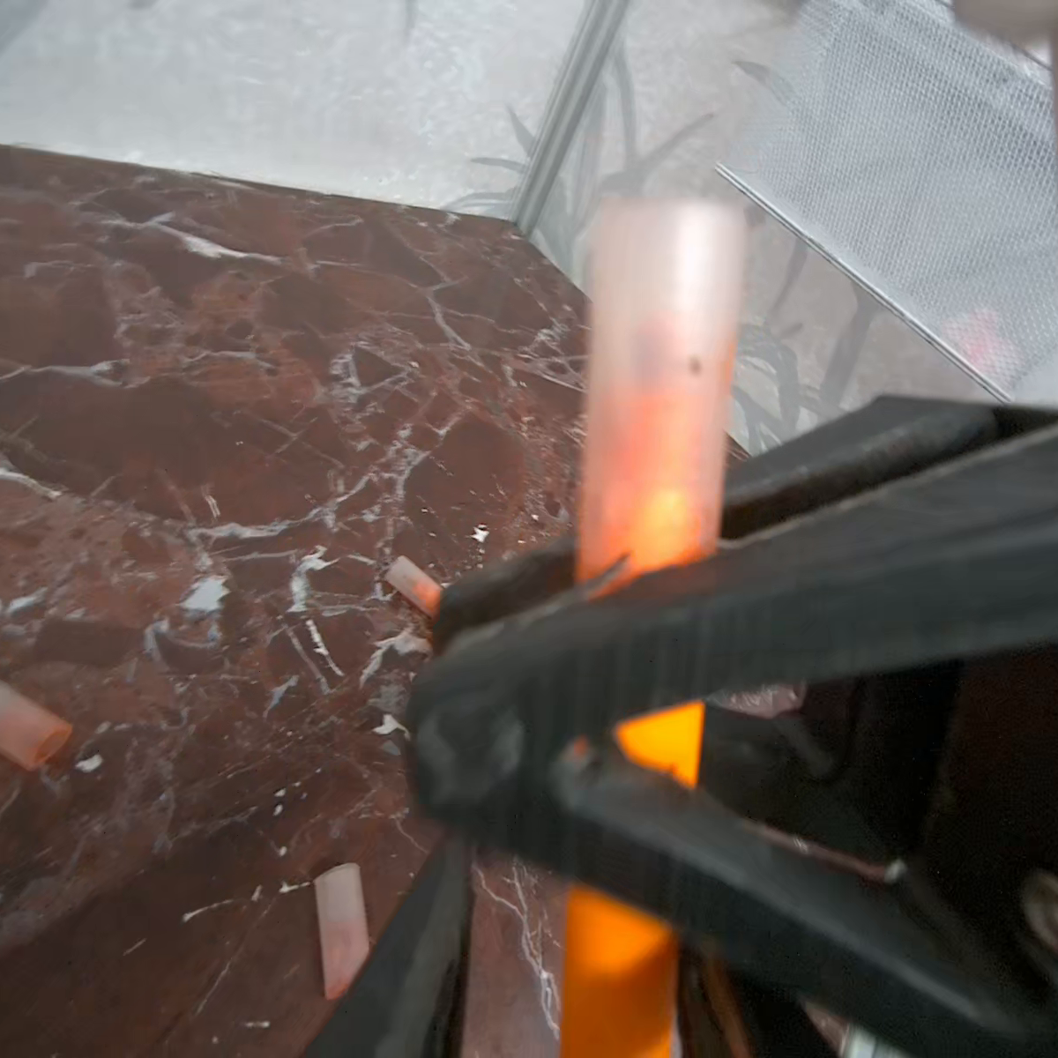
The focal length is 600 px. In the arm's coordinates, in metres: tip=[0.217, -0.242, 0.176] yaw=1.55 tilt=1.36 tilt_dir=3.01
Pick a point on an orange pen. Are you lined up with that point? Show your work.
Orange pen: pixel (621, 971)
Spot straight below the gripper: (566, 869)
Offset right in the image ~ 0.000 m
Offset up in the image ~ -0.016 m
Image right, in the arm's axes = (cos(yaw), sin(yaw)) = (cos(1.55), sin(1.55)) = (0.021, 1.000)
Image up, in the arm's axes = (-sin(yaw), cos(yaw)) = (-1.000, 0.021)
Move = offset right * image right + offset up * image up = 0.000 * (0.021, 1.000) + (-0.016) * (-1.000, 0.021) = (0.016, 0.000) m
New position = tip + move = (0.217, -0.242) + (0.016, 0.000) = (0.233, -0.242) m
Distance to move = sqrt(0.016**2 + 0.000**2) = 0.016 m
Lined up (within 0.02 m)? 0.016 < 0.02, so yes
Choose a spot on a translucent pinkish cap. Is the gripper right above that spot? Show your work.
Translucent pinkish cap: pixel (663, 367)
Spot straight below the gripper: (566, 869)
Offset right in the image ~ -0.024 m (as if seen from straight overhead; perspective puts the point's pixel right of the landing spot)
Offset up in the image ~ 0.014 m
Image right, in the arm's axes = (cos(yaw), sin(yaw)) = (cos(1.55), sin(1.55)) = (0.021, 1.000)
Image up, in the arm's axes = (-sin(yaw), cos(yaw)) = (-1.000, 0.021)
Move = offset right * image right + offset up * image up = -0.024 * (0.021, 1.000) + 0.014 * (-1.000, 0.021) = (-0.015, -0.024) m
New position = tip + move = (0.217, -0.242) + (-0.015, -0.024) = (0.202, -0.266) m
Distance to move = sqrt((-0.015)**2 + (-0.024)**2) = 0.028 m
Lined up (within 0.02 m)? 0.028 >= 0.02, so no
